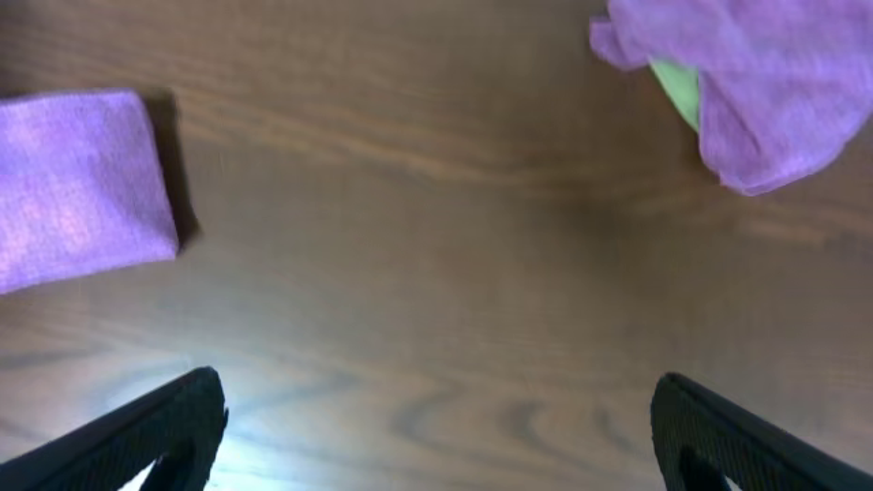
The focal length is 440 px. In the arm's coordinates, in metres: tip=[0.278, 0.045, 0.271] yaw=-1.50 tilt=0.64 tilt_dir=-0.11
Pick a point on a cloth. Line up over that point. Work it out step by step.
Cloth: pixel (86, 217)
Spot straight below the gripper: (388, 353)
Error right in the image ≈ -0.217 m
Error up in the image ≈ 0.095 m
Image right, in the arm's axes = (cos(yaw), sin(yaw)) = (cos(-1.50), sin(-1.50)) = (0.071, -0.997)
Image up, in the arm's axes = (-sin(yaw), cos(yaw)) = (0.997, 0.071)
Move = error right · image right + error up · image up = -0.217 · (0.071, -0.997) + 0.095 · (0.997, 0.071) = (0.079, 0.223) m
Target = tip + move = (0.278, 0.045) + (0.079, 0.223) = (0.357, 0.268) m
Distance to move = √(0.079² + 0.223²) = 0.237 m
Lined up before the move (within 0.02 m)? 0.237 ≥ 0.02, so no
